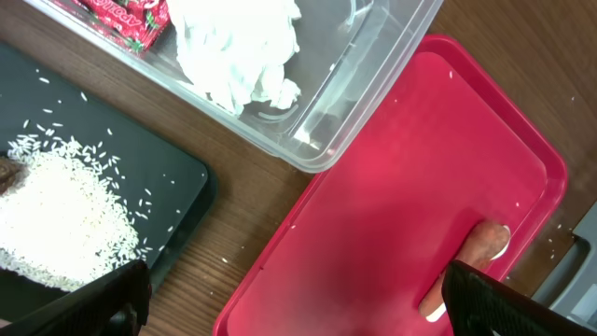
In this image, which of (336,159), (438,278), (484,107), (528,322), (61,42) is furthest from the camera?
(438,278)

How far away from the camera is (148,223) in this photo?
281 millimetres

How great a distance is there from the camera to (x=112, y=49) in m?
0.155

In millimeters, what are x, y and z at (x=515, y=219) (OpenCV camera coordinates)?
(285, 67, 394)

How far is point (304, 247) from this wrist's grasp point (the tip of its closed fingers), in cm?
23.6

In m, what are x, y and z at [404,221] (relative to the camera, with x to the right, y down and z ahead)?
(0.122, 0.061, 0.351)

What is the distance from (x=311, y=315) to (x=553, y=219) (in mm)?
360

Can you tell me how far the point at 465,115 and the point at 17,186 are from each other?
441mm

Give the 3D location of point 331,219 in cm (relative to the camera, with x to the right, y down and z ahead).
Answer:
(3.5, 5.5, 32.7)

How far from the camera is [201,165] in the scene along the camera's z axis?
0.922 ft

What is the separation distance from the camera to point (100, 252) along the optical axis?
0.903ft

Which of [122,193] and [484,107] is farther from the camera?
[484,107]

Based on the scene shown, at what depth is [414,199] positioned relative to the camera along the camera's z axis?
34.8 centimetres

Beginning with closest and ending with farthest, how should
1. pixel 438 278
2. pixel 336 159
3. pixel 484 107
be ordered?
pixel 336 159
pixel 484 107
pixel 438 278

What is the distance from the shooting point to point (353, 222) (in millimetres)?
334

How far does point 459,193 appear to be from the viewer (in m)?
0.363

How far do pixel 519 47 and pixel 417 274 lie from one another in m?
0.293

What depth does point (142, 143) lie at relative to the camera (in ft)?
0.871

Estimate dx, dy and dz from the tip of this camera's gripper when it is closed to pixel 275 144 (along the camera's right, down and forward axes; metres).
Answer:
(-0.014, -0.049, 0.094)

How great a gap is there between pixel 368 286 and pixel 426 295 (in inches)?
3.26

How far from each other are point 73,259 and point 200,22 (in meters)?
0.237

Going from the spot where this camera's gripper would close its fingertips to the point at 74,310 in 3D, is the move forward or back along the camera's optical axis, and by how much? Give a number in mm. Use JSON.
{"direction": "back", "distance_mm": 31}

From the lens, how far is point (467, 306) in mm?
82

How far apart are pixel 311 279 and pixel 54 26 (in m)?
0.327

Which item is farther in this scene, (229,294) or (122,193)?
(229,294)

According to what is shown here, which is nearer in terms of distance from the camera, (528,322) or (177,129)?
(528,322)

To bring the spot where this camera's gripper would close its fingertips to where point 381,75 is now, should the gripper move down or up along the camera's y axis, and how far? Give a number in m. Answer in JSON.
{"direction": "up", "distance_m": 0.097}
